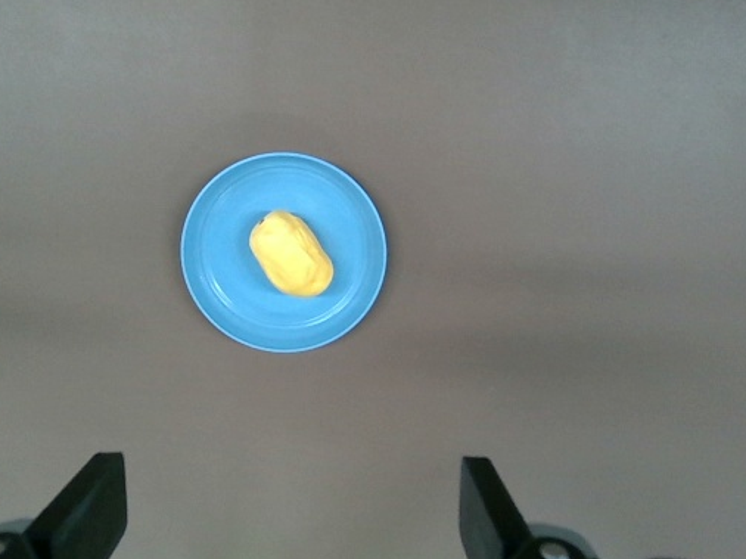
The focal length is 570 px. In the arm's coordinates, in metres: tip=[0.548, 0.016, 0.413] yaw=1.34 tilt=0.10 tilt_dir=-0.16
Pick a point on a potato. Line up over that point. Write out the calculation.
Potato: at (291, 255)
Where the gripper would land: (316, 236)
Error right in the image ≈ -0.023 m
Error up in the image ≈ -0.013 m
Image right, in the arm's axes = (cos(yaw), sin(yaw)) = (cos(1.34), sin(1.34)) = (0.229, 0.973)
Image up, in the arm's axes = (-sin(yaw), cos(yaw)) = (-0.973, 0.229)
Move = error right × image right + error up × image up = -0.023 × (0.229, 0.973) + (-0.013) × (-0.973, 0.229) = (0.007, -0.025) m
New position = tip + move = (0.548, 0.016) + (0.007, -0.025) = (0.555, -0.009) m
Distance to move = √(0.007² + (-0.025)²) = 0.026 m
Already lined up (within 0.02 m)? 0.026 ≥ 0.02, so no
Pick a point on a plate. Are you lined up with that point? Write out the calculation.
Plate: at (232, 289)
Where the gripper would land: (316, 236)
Error right in the image ≈ -0.086 m
Error up in the image ≈ -0.056 m
Image right, in the arm's axes = (cos(yaw), sin(yaw)) = (cos(1.34), sin(1.34)) = (0.229, 0.973)
Image up, in the arm's axes = (-sin(yaw), cos(yaw)) = (-0.973, 0.229)
Move = error right × image right + error up × image up = -0.086 × (0.229, 0.973) + (-0.056) × (-0.973, 0.229) = (0.035, -0.097) m
New position = tip + move = (0.548, 0.016) + (0.035, -0.097) = (0.583, -0.081) m
Distance to move = √(0.035² + (-0.097)²) = 0.103 m
Lined up (within 0.02 m)? 0.103 ≥ 0.02, so no
